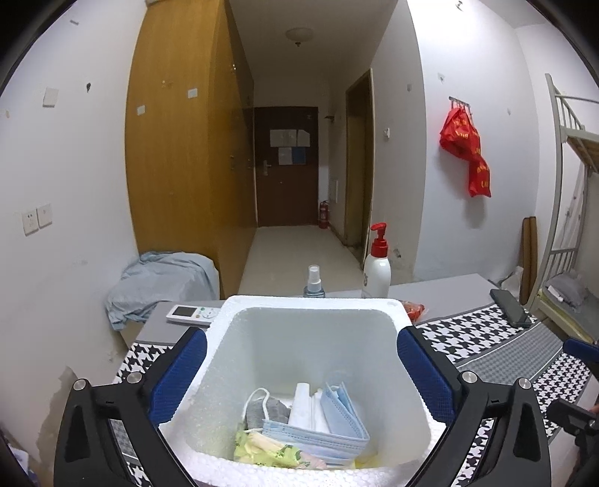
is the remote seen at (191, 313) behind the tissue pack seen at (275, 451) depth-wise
yes
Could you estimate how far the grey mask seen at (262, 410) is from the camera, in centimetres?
18.8
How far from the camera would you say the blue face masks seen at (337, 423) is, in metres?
0.188
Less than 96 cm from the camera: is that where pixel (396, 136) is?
no
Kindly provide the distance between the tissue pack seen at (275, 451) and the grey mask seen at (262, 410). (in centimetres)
5.9
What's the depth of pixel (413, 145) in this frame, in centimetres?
125.2
